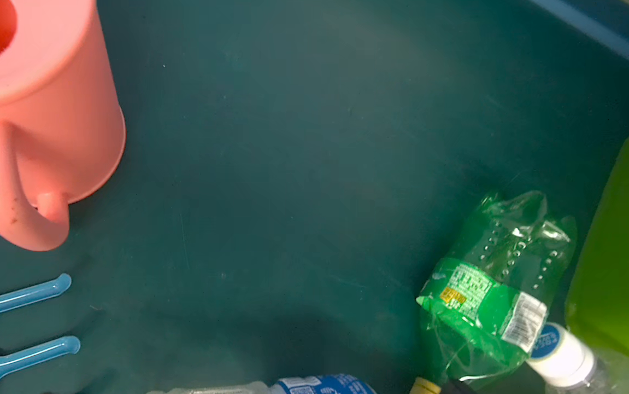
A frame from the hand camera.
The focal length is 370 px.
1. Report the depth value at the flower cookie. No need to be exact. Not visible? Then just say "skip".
skip
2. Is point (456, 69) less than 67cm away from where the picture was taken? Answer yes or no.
Yes
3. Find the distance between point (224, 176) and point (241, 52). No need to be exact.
10cm
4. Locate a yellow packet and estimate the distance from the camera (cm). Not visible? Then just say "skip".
skip
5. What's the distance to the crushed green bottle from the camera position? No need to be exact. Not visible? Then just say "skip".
26cm
